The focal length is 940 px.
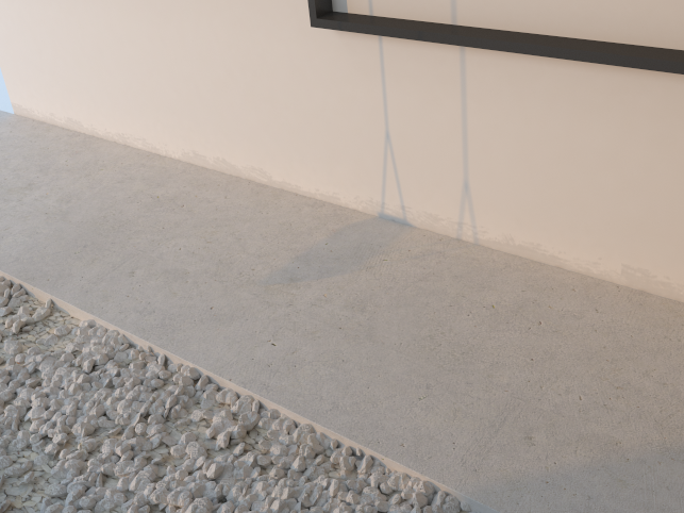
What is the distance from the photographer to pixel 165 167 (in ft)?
14.2

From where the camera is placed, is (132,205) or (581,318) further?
(132,205)

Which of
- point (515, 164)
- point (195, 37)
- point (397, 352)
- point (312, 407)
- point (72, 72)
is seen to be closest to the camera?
point (312, 407)

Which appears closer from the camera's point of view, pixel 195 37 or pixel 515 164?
pixel 515 164

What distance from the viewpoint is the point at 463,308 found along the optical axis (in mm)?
3075

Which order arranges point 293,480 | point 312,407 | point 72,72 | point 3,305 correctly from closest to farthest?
point 293,480 < point 312,407 < point 3,305 < point 72,72

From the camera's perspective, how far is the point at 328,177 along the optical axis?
3780 millimetres

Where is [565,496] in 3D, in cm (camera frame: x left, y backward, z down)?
(-55, -231, 59)

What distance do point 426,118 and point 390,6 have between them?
0.39m

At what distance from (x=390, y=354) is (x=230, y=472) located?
0.65 meters

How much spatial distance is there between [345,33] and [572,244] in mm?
1081

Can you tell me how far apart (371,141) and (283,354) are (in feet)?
3.24

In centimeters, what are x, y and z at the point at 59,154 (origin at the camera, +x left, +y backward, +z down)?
(141, -462, -51)

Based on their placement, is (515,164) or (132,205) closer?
(515,164)

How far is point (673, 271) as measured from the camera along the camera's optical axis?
296 centimetres

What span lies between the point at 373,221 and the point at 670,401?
1.42 meters

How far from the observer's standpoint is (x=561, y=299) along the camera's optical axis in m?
3.06

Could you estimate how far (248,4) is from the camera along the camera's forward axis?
3644 millimetres

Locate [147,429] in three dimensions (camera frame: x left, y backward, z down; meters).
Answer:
(0.58, -2.73, 0.51)

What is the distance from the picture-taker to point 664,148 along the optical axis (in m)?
2.80

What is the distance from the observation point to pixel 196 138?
423 centimetres

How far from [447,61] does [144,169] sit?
1.74m

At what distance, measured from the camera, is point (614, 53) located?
266 centimetres
